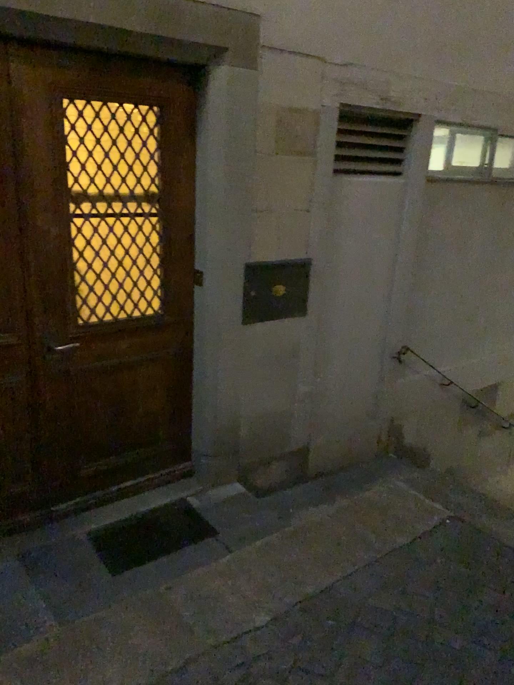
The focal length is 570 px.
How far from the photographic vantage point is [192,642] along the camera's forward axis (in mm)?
1653

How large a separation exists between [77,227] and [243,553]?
5.39 feet

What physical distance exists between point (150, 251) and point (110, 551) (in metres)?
1.51

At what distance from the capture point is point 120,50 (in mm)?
2477

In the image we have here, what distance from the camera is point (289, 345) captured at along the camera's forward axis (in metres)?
3.47

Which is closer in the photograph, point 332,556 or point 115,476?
point 332,556

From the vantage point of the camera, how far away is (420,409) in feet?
14.9

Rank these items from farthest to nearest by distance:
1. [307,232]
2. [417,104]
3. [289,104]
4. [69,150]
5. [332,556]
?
[417,104]
[307,232]
[289,104]
[69,150]
[332,556]

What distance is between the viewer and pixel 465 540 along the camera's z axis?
225cm

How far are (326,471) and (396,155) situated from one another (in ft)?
7.09

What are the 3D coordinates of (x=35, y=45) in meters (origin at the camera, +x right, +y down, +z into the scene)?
(-0.91, -1.19, 2.34)

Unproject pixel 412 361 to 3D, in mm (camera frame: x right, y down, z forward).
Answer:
(1194, 201, 4355)

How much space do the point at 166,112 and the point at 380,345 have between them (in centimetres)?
219

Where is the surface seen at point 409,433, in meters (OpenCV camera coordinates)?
(1.24, 0.80, 4.60)

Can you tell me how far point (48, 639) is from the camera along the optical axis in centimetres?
162

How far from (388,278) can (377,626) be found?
2550 mm

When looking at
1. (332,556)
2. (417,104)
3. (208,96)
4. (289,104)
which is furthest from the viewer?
(417,104)

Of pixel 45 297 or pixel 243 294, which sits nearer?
pixel 45 297

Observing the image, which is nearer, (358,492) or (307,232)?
(358,492)

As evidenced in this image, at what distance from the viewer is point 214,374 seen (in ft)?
10.5

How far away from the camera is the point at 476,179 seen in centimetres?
408

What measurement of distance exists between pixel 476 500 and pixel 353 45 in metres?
2.43

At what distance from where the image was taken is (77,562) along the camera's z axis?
2.69m
